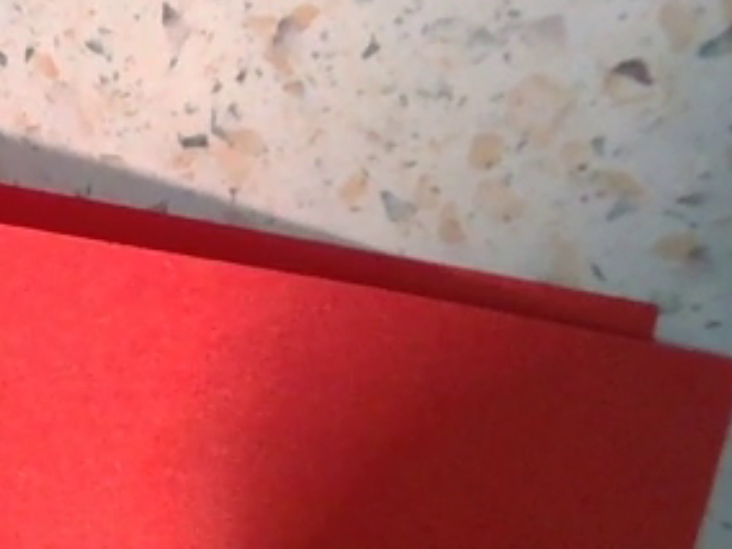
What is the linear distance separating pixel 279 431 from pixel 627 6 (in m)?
0.04

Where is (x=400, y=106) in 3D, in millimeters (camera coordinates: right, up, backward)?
(2, 12, -75)

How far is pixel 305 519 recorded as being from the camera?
3.22 inches

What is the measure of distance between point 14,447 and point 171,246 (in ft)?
0.09

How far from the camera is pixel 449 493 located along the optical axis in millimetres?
77

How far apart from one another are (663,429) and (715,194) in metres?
0.02

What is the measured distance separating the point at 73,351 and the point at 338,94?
0.107 ft

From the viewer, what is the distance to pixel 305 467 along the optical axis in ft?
0.27

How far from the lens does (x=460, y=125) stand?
0.07 metres

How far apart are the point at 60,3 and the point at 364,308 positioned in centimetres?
3.7

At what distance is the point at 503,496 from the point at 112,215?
0.04 metres

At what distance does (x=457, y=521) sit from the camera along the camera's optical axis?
77mm

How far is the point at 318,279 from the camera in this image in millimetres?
77

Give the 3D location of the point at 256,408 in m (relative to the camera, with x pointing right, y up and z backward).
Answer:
(-0.009, -0.011, -0.081)

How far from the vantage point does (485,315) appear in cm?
7.3

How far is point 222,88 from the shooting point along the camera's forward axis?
81 millimetres

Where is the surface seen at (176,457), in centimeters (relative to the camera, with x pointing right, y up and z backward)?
(-1.6, -1.6, -8.5)

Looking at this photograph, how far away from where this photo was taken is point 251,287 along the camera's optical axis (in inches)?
3.12
